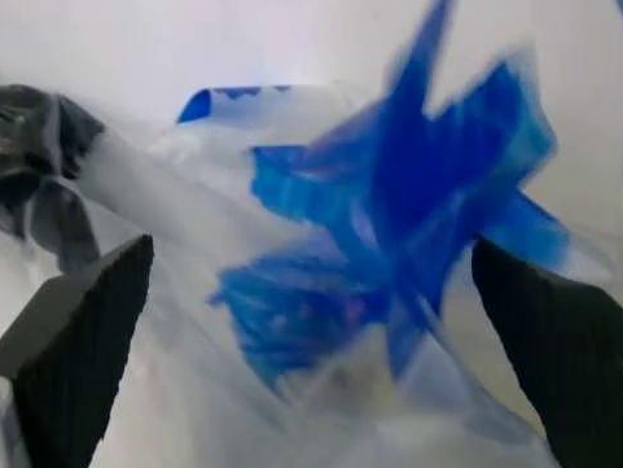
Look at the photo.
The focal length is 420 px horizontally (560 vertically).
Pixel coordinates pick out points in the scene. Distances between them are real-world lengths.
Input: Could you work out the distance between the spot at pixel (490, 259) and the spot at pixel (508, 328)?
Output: ~16 millimetres
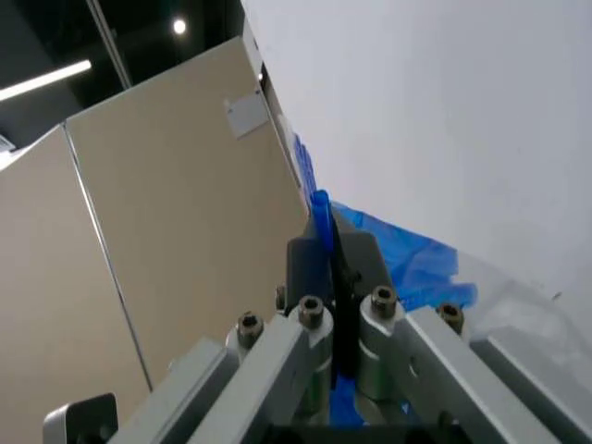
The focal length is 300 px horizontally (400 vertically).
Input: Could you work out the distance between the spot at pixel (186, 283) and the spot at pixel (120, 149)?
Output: ~819 millimetres
